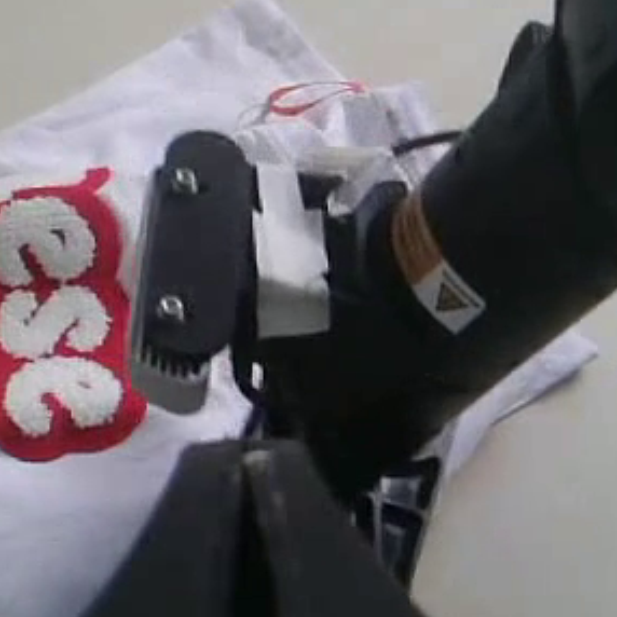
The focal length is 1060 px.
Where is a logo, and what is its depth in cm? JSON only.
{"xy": [35, 242], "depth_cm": 44.4}
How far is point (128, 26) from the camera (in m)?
0.587
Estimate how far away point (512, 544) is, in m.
0.418
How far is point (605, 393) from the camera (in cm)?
45.9
